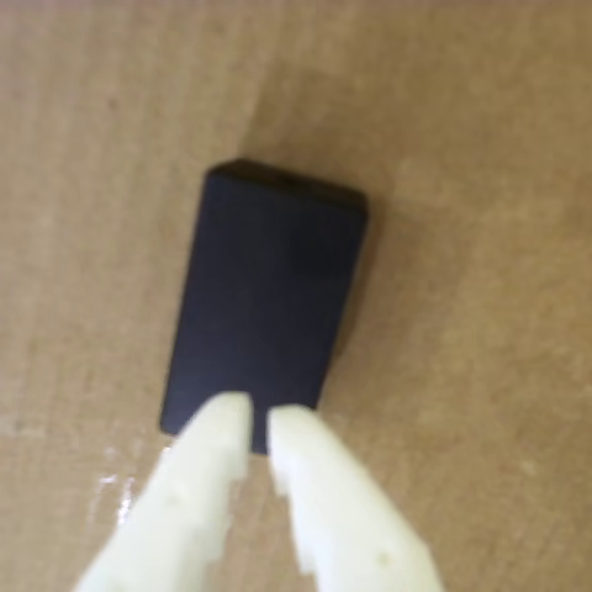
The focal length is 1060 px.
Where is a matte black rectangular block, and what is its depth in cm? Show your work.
Location: (278, 234)
Edges: (183, 291), (338, 324)
Apparent size = sqrt((338 - 183)^2 + (324 - 291)^2) = 158 px
True size: about 1.8 cm
Distance from the camera = focal length * true size / apparent size = 1060 * 1.8 / 158 = 12.1 cm
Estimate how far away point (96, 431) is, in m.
0.150
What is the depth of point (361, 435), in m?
0.151
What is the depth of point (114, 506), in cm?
15.6
